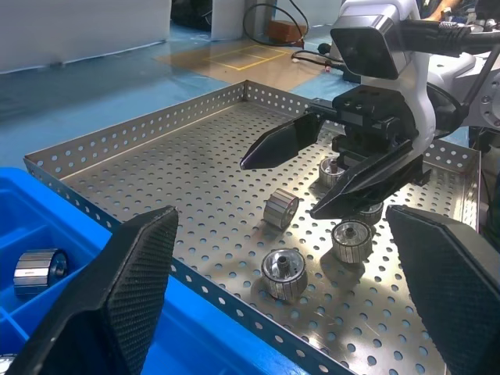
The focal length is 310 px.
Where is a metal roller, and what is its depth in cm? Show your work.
Pixel: (283, 266)
Opposite edges: (284, 248), (284, 299)
Size in the image = 299 - 248 = 51 px
True size ≈ 3.9 cm
Distance = focal length × true size / size in the image = 310 × 3.9 / 51 = 23.7 cm
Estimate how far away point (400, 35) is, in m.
0.169
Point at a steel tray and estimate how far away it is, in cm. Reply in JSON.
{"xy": [174, 155], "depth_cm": 40.2}
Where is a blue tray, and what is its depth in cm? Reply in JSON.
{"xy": [198, 340], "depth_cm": 15.9}
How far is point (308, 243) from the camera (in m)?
0.294
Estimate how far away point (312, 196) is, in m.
0.358
